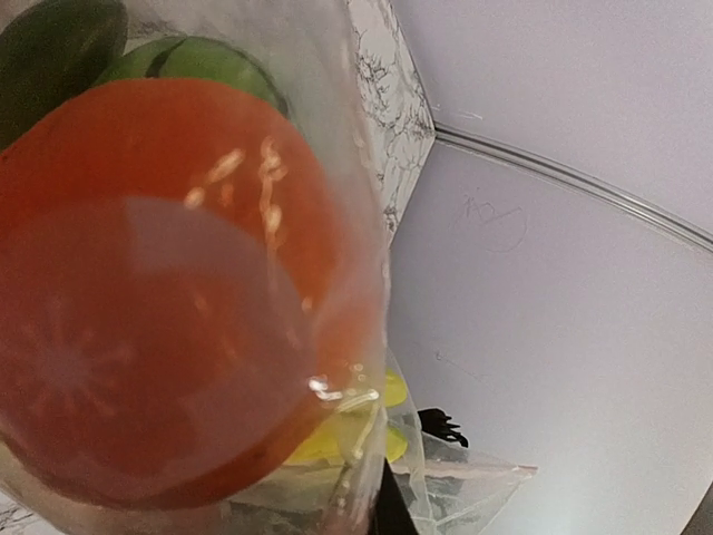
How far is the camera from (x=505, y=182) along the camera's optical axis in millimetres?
744

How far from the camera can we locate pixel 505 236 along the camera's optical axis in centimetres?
73.4

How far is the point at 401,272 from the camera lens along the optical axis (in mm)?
787

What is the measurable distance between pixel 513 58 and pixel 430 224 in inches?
15.78

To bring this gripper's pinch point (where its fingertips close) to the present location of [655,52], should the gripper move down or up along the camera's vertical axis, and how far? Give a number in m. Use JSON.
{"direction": "up", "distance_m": 0.304}

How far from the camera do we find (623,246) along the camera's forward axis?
657mm

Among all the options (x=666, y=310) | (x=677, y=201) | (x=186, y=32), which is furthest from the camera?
(x=666, y=310)

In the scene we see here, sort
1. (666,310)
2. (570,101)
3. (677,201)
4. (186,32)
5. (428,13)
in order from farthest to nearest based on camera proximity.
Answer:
(666,310) > (677,201) > (570,101) > (428,13) > (186,32)

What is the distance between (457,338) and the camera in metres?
0.74

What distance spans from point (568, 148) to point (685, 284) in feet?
1.32

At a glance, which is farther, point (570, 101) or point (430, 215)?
point (430, 215)

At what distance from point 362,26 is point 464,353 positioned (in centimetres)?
61.3

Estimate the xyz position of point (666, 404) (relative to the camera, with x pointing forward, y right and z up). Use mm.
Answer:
(588, 646, -274)

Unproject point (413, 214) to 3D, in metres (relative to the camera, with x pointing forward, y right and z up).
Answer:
(0.792, 0.107, 0.129)

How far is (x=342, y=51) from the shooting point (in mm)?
355

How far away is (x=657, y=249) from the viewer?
2.071ft

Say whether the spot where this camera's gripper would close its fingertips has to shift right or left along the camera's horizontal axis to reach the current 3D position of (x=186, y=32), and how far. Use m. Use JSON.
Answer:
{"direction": "left", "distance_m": 0.119}

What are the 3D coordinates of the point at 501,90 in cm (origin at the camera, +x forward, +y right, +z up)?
(53.2, 22.4, 29.9)

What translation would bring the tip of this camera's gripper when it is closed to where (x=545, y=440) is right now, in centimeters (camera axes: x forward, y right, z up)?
(57.3, 37.5, -28.9)

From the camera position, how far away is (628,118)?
0.42m

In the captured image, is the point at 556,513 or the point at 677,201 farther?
the point at 556,513

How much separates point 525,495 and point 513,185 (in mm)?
666

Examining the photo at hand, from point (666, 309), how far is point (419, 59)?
2.285 ft

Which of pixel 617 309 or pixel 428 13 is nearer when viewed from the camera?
pixel 428 13

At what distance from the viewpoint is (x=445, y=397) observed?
0.73m

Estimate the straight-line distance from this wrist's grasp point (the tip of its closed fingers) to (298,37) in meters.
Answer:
0.34

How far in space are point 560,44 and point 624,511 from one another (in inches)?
35.57
